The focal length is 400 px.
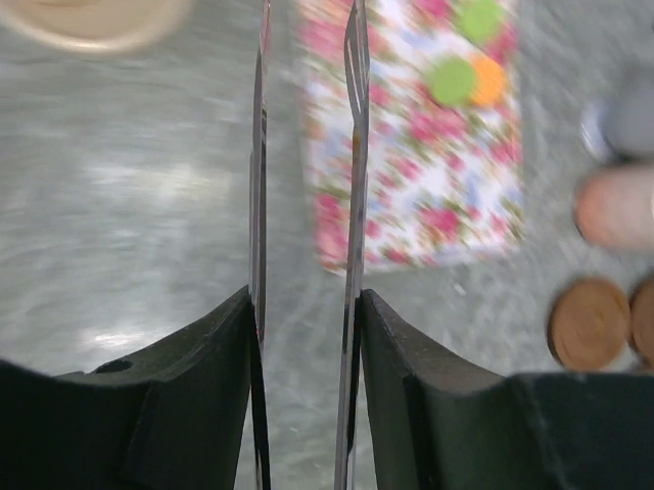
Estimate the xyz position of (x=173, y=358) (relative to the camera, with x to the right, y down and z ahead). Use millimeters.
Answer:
(-31, 23, 81)

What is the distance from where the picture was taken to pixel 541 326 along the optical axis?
431mm

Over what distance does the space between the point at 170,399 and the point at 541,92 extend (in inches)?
18.42

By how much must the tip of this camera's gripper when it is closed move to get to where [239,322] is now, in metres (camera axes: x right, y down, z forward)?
(-0.019, 0.004, -0.035)

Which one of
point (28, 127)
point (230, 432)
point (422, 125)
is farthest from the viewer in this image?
point (422, 125)

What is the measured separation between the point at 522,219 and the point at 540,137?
0.089 metres

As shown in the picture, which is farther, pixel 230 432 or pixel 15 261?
pixel 15 261

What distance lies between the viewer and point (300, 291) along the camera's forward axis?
35.8cm

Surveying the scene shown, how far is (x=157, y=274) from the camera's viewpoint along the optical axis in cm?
32.6

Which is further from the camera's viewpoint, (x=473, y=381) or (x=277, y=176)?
(x=277, y=176)

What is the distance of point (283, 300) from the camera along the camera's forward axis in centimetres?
35.5

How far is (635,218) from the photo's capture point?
0.363m

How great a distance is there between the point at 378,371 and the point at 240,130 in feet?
0.936

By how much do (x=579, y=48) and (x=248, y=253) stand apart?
410 mm

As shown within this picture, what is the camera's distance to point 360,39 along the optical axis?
0.355m

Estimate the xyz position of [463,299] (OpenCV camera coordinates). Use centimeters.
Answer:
(13.9, 5.3, 40.4)

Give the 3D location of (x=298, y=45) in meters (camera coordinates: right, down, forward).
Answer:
(-0.023, -0.173, 0.341)

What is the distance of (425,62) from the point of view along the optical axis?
0.372 m

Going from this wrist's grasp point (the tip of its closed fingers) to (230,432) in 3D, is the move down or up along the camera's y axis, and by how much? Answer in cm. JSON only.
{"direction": "down", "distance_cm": 3.1}

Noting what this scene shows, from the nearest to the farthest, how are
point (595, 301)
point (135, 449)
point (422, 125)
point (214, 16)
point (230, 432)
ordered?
point (135, 449), point (230, 432), point (214, 16), point (422, 125), point (595, 301)

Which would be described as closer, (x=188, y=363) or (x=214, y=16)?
(x=188, y=363)

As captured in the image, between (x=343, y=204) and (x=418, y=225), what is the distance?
0.077 m

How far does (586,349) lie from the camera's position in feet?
1.442

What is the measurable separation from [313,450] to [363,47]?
1.220 ft

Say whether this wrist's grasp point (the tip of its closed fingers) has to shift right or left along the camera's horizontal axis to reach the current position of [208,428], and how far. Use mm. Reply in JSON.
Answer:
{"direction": "left", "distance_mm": 19}

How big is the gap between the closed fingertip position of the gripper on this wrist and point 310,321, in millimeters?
219

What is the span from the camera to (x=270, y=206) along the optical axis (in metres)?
0.346
